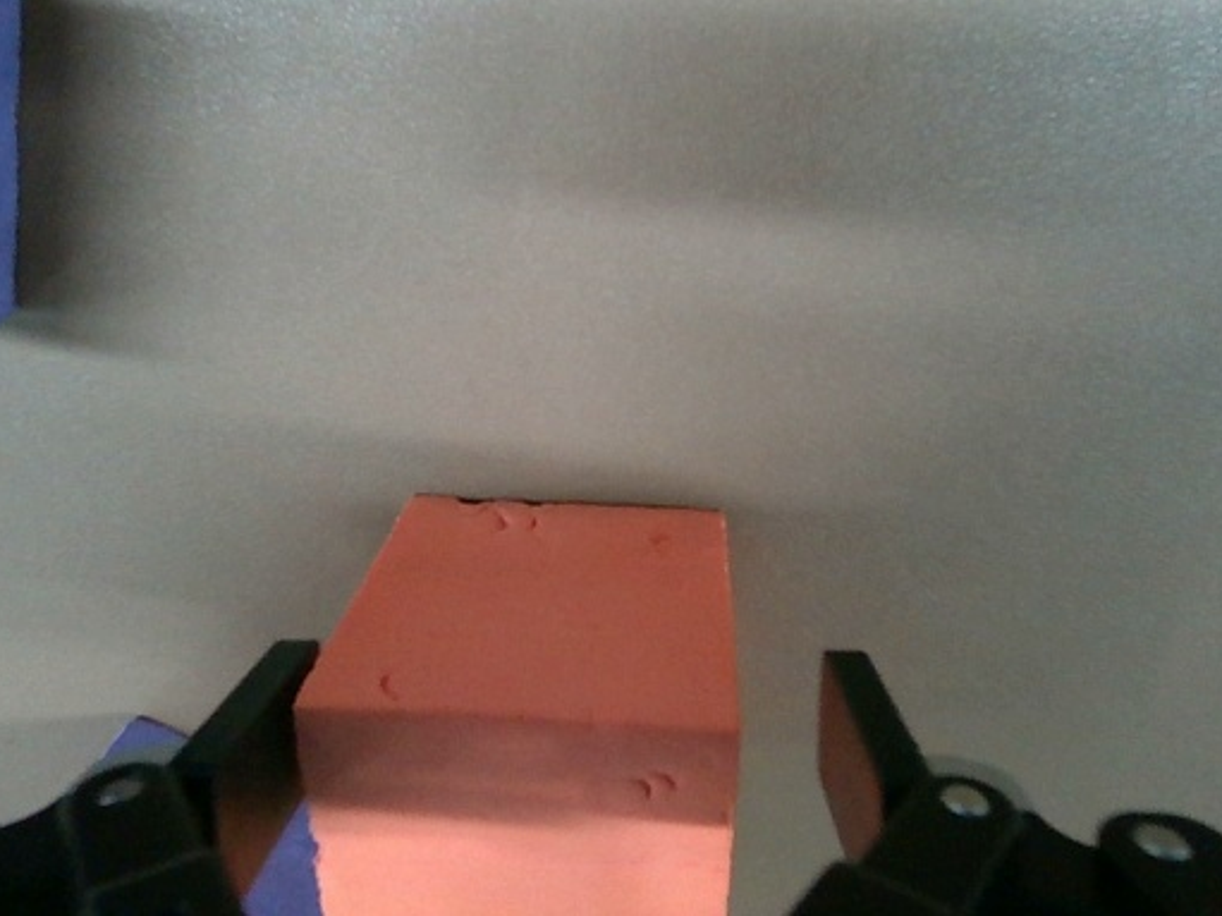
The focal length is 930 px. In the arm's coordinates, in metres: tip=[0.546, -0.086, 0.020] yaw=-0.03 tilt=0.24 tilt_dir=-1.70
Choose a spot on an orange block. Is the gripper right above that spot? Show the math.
Orange block: pixel (539, 689)
Where the gripper would land: (571, 702)
Offset right in the picture ~ -0.002 m
Offset up in the picture ~ 0.024 m
Picture right, in the arm's axes = (cos(yaw), sin(yaw)) = (cos(-0.03), sin(-0.03)) = (1.000, -0.030)
Picture up, in the arm's axes = (-sin(yaw), cos(yaw)) = (0.030, 1.000)
Move = offset right * picture right + offset up * picture up = -0.002 * (1.000, -0.030) + 0.024 * (0.030, 1.000) = (-0.001, 0.024) m
Goal = tip + move = (0.546, -0.086) + (-0.001, 0.024) = (0.545, -0.062) m
Distance to move = sqrt((-0.001)**2 + 0.024**2) = 0.024 m
Lined up (within 0.02 m)? 0.024 >= 0.02, so no
